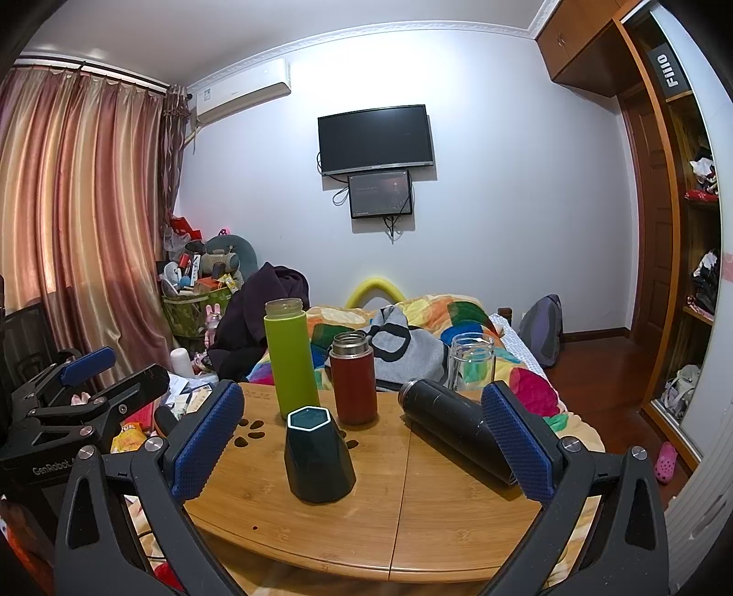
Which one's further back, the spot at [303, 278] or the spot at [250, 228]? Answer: The spot at [250, 228]
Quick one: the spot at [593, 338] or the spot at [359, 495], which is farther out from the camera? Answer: The spot at [593, 338]
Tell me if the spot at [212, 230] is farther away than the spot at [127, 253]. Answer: Yes
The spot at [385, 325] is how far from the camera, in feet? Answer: 2.5 feet
